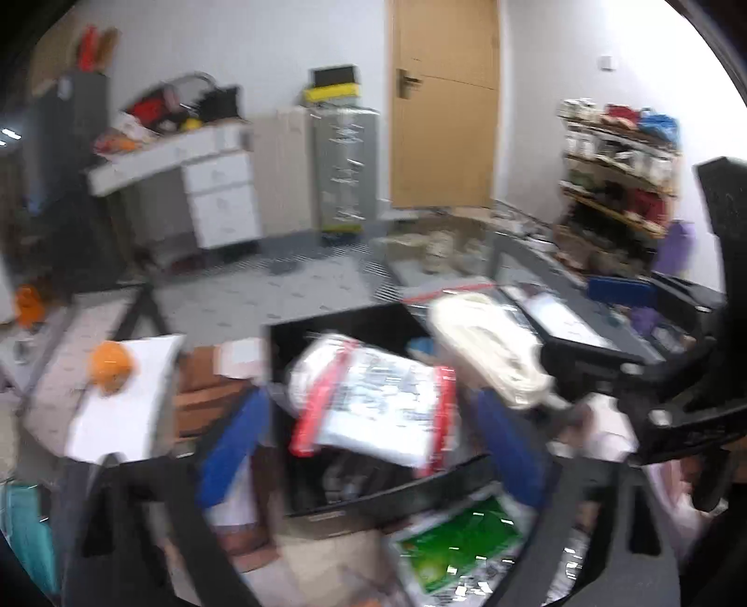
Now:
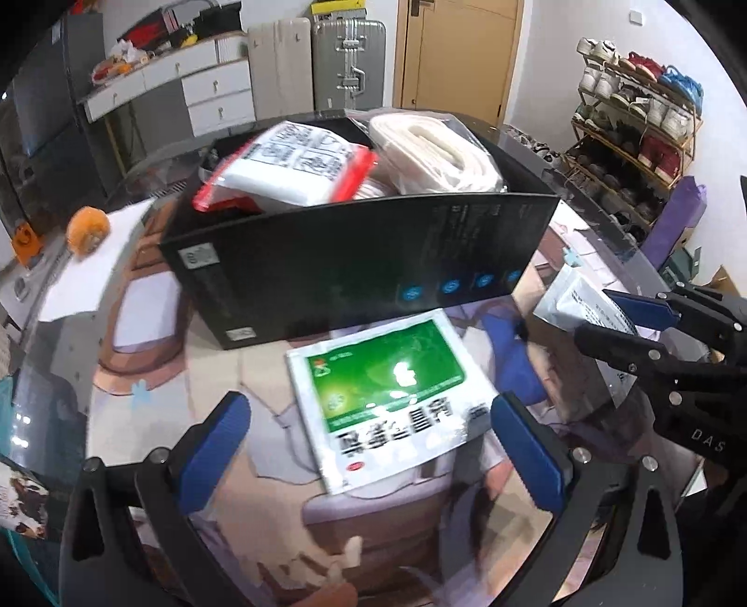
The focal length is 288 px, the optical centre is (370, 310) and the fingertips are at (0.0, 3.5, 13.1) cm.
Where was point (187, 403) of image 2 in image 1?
[293, 585]
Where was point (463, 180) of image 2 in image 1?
[522, 391]
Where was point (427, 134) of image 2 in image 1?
[482, 329]
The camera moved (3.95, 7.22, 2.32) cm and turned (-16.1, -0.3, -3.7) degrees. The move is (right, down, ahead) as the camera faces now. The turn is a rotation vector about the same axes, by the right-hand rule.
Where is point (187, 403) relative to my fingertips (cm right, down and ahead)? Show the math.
In image 1: (293, 585)
Lens distortion: significant, but it mostly cancels in the depth
Corrected for the turn = (293, 585) rotated by (16.1, 0.3, 3.7) degrees = (296, 456)
Disparity in x = 296 − 187 = 109 px
Pixels from centre = 296 − 370 = -74 px
Depth = (focal length × move right − pixels from centre × move ahead) ÷ disparity = (288 × 3.95 − (-74) × 2.32) ÷ 109 = (1137.6 − (-171.68)) ÷ 109 = 1309.28 ÷ 109 = 12.0 cm
Right of the camera ≈ -9.4 cm
Down from the camera ≈ 4.8 cm
From the fingertips = (right, down, depth) − fingertips = (-9.4, 4.8, 12.0) − (0.0, 3.5, 13.1) = (-9.4, 1.3, -1.1) cm
Between the fingers? no
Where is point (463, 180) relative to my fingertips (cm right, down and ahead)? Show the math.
In image 1: (522, 391)
Lens distortion: too large to triangulate
Depth by eye ≈ 12.5 cm
Right of the camera ≈ 4.5 cm
Down from the camera ≈ -6.3 cm
From the fingertips = (right, down, depth) − fingertips = (4.5, -6.3, 12.5) − (0.0, 3.5, 13.1) = (4.5, -9.8, -0.6) cm
Between the fingers? no
